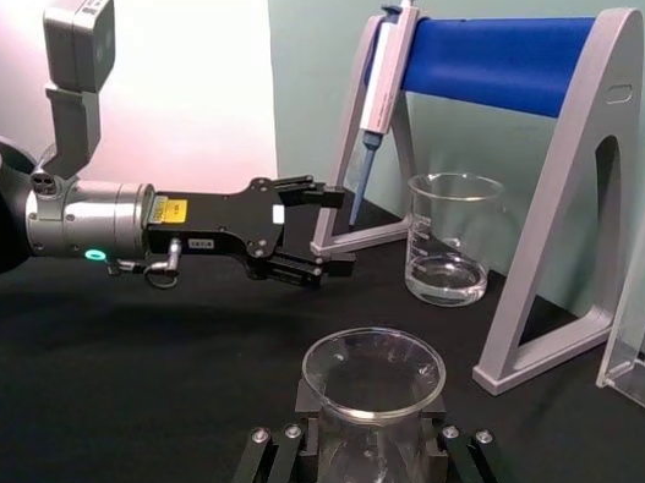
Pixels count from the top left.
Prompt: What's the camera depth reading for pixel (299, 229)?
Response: Roughly 26.8 inches from the viewpoint.

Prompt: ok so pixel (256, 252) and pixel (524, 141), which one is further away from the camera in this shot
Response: The more distant is pixel (524, 141).

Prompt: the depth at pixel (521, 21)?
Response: 14.2 inches or so.

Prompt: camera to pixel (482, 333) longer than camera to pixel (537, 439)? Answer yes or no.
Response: Yes

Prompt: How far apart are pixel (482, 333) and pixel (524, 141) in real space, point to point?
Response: roughly 8.1 inches

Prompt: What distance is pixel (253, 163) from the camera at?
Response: 43.6 inches, roughly.

